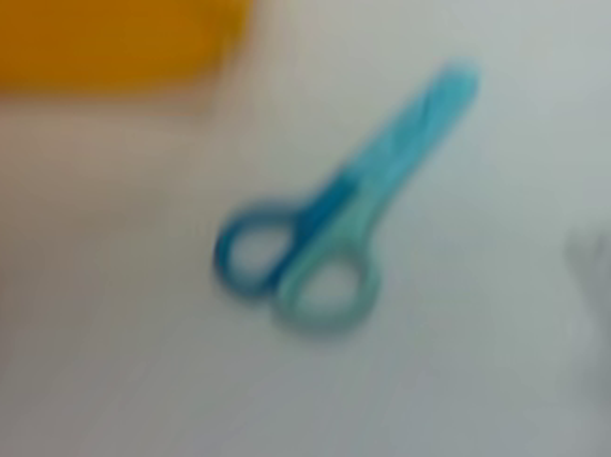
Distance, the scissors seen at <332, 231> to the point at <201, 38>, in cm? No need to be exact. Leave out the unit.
8
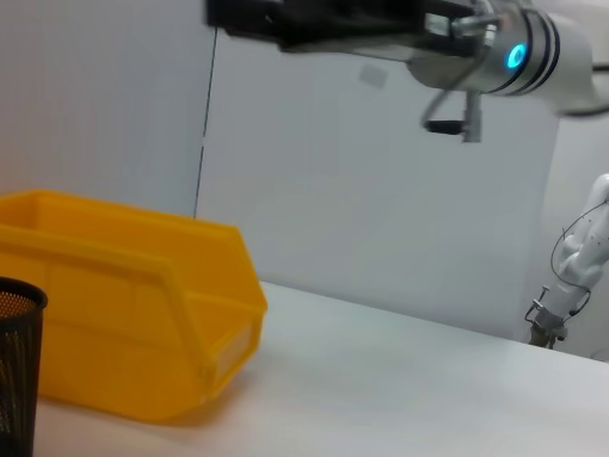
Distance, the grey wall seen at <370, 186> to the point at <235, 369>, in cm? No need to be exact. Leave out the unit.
38
